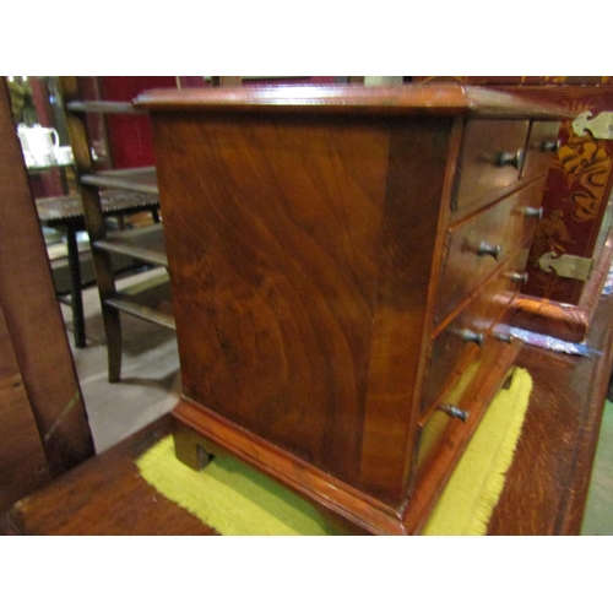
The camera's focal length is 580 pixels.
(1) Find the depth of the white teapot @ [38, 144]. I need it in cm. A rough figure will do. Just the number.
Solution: 215
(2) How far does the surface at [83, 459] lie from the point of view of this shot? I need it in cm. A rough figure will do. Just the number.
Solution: 99
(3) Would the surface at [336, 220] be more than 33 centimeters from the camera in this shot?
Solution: Yes.
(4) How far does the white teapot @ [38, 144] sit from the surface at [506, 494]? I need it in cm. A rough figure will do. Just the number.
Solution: 200
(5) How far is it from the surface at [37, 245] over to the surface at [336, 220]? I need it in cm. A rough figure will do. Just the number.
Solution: 45
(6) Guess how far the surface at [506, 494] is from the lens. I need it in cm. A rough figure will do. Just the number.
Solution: 94
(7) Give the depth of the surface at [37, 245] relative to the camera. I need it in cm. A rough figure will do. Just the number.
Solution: 84
